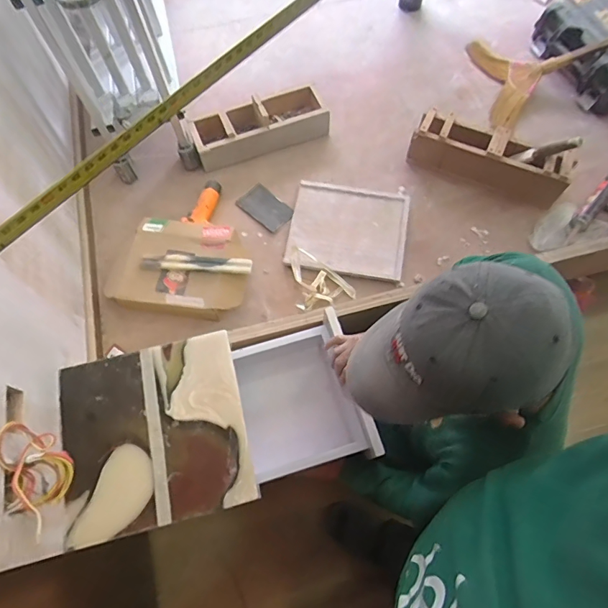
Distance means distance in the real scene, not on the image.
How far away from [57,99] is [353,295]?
1.035 m

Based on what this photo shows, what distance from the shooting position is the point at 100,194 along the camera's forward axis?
51.50 inches

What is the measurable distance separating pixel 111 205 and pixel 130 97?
32.2 centimetres

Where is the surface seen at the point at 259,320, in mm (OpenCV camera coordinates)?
(-120, 46, 1167)

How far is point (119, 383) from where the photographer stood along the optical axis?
909 millimetres

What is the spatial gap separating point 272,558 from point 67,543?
0.673 meters

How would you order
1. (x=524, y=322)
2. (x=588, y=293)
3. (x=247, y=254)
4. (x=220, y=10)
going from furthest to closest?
(x=220, y=10)
(x=588, y=293)
(x=247, y=254)
(x=524, y=322)

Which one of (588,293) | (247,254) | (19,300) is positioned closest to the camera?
(19,300)

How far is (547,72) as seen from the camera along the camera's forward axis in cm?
133.6

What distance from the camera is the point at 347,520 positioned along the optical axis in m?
1.227

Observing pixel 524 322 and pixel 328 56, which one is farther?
pixel 328 56

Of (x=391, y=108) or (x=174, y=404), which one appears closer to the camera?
(x=174, y=404)

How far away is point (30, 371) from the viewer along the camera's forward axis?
82.6 cm

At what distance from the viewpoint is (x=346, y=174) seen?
1294 mm

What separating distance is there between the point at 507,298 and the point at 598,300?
1.221 metres

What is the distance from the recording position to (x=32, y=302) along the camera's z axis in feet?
2.910

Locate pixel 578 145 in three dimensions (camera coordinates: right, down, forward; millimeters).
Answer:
(693, -401, 1083)

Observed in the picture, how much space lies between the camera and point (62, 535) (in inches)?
31.17

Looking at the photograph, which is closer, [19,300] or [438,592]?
[438,592]

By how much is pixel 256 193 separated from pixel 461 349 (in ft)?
3.205

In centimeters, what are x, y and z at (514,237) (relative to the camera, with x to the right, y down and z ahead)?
(58.3, -18.4, 118.9)

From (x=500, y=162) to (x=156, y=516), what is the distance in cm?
118.4

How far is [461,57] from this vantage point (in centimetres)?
144.8
